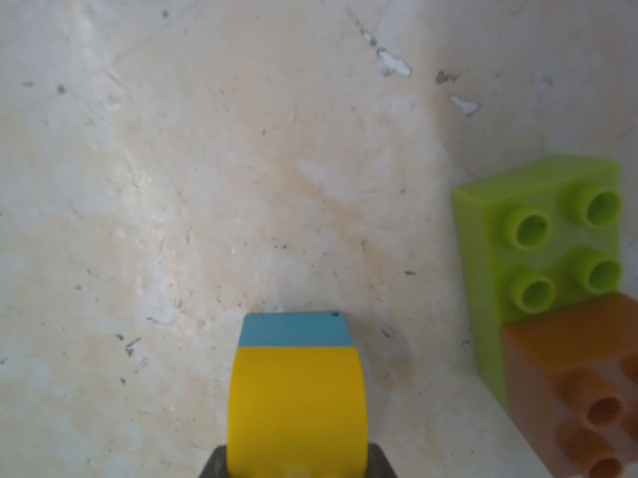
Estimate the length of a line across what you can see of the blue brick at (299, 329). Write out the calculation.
Physical span ≈ 3.0 cm
Edges: (241, 330), (348, 329)
Span in pixels = √((348 - 241)² + (330 - 329)²) = 107 px
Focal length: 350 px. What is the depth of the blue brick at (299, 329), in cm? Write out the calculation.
Distance from the camera = focal length × physical span / span in pixels = 350 × 3.0 / 107 = 9.8 cm
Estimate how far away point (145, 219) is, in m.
0.100
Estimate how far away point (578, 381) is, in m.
0.076
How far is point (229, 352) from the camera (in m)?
0.114
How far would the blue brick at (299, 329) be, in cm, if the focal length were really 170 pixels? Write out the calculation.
Distance from the camera = focal length × physical span / span in pixels = 170 × 3.0 / 107 = 4.8 cm
